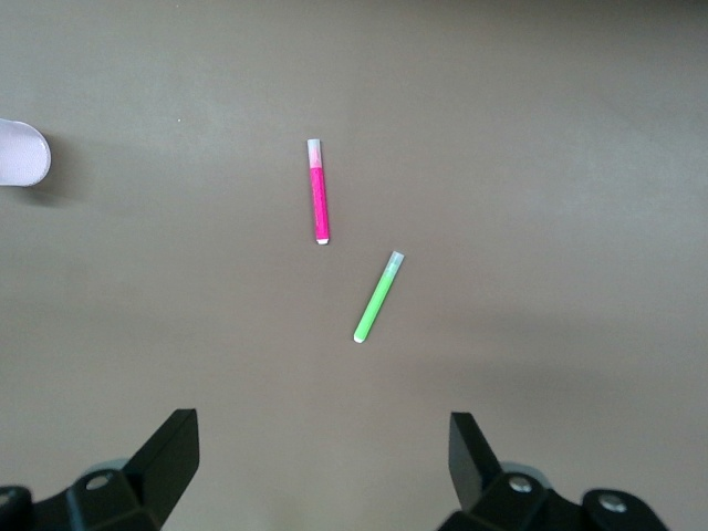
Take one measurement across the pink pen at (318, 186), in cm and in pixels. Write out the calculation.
Physical size ≈ 13.2 cm
Edge pixels: (314, 139), (323, 244)
Apparent size = √((323 − 314)² + (244 − 139)²) = 105 px
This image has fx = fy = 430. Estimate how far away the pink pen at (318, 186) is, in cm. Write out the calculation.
Distance from the camera = focal length × physical size / apparent size = 430 × 13.2 / 105 = 54.1 cm
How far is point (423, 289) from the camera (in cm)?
57.2
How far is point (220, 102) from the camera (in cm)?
53.7
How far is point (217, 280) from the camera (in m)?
0.573
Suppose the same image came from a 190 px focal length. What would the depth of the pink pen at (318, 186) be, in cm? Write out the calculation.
Distance from the camera = focal length × physical size / apparent size = 190 × 13.2 / 105 = 23.9 cm
